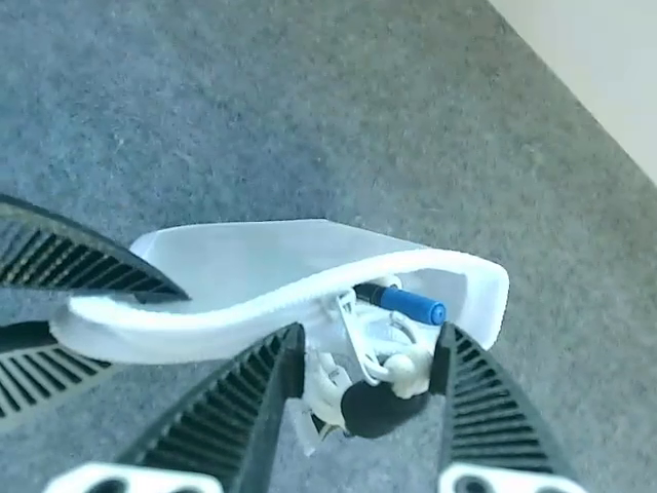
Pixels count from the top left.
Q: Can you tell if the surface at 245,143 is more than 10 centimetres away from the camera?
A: Yes
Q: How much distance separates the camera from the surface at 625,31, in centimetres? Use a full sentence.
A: Looking through the camera, the surface at 625,31 is about 40.3 centimetres away.
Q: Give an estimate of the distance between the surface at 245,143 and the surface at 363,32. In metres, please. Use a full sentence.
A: The vector from the surface at 245,143 to the surface at 363,32 has a length of 0.161 metres.
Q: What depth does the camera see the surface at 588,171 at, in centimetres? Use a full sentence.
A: Seen from the camera, the surface at 588,171 lies at a depth of 43.1 centimetres.
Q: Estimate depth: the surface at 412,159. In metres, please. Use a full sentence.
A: The camera is separated from the surface at 412,159 by 0.383 metres.
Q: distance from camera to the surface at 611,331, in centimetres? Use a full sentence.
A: The range from the camera to the surface at 611,331 is 38.0 centimetres.
